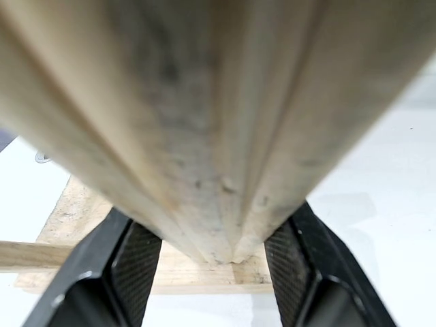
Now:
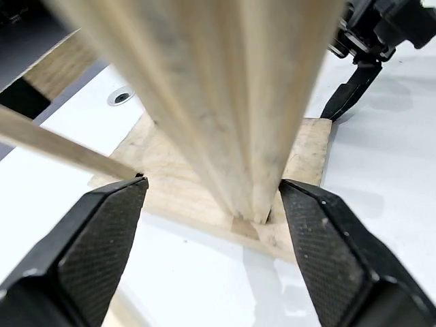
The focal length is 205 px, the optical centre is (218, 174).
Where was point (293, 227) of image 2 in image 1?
on the gripper
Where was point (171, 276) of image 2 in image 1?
out of view
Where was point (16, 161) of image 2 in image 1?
out of view
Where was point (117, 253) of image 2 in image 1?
on the gripper
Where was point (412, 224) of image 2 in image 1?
[360, 255]
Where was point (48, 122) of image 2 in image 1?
out of view
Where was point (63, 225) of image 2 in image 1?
on the gripper
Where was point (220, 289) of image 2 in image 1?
out of view
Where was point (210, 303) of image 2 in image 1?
out of view
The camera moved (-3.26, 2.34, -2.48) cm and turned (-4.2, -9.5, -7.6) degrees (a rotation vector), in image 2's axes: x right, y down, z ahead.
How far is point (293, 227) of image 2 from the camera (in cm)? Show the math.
Same point in image 1: it moves with the camera, so can't triangulate
Depth by eye ≈ 8.5 cm
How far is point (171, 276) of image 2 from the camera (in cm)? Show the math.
Same point in image 1: out of view, so can't triangulate
Depth by eye ≈ 18.2 cm
